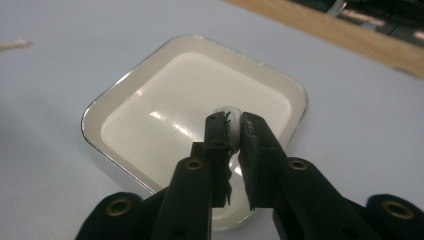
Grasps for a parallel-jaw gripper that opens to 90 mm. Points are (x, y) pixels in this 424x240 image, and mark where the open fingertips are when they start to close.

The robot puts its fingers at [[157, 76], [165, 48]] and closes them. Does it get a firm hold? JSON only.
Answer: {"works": false, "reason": "slips"}

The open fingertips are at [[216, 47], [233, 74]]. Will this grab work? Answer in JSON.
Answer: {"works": false, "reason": "slips"}

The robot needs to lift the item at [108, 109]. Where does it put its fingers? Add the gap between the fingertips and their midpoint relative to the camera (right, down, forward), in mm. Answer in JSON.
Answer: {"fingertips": [[79, 116], [127, 115]], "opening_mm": 41, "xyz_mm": [-94, -3, 188]}

